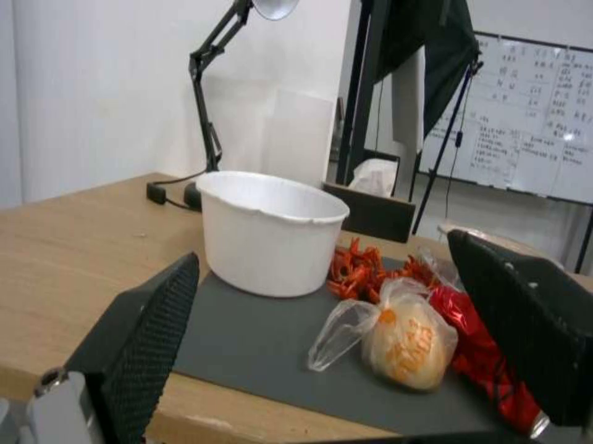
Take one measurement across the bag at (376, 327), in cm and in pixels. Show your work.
True size ≈ 12.4 cm
Edge pixels: (328, 318), (457, 342)
Size in the image = √((457 − 328)² + (342 − 318)²) = 131 px
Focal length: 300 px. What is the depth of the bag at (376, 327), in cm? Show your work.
Distance from the camera = focal length × true size ÷ size in the image = 300 × 12.4 ÷ 131 = 28.4 cm
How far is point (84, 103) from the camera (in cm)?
84.4
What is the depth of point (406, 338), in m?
0.275
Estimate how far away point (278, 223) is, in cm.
34.4
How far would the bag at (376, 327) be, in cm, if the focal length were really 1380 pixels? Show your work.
Distance from the camera = focal length × true size ÷ size in the image = 1380 × 12.4 ÷ 131 = 130.6 cm
